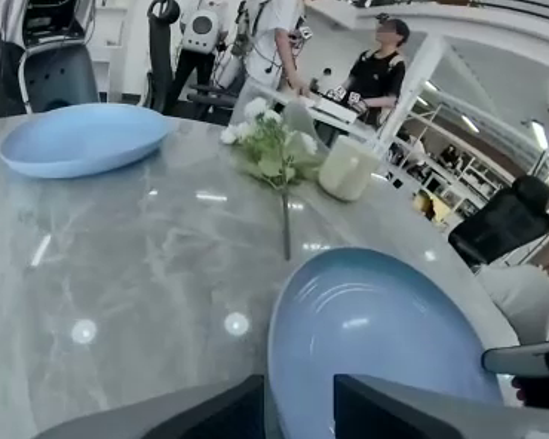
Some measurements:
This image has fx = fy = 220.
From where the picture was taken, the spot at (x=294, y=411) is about 110 mm away.
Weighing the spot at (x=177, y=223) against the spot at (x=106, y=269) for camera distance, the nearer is the spot at (x=106, y=269).
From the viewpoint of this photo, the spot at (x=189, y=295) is 165 mm away.
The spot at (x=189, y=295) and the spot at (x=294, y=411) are 116 mm apart.
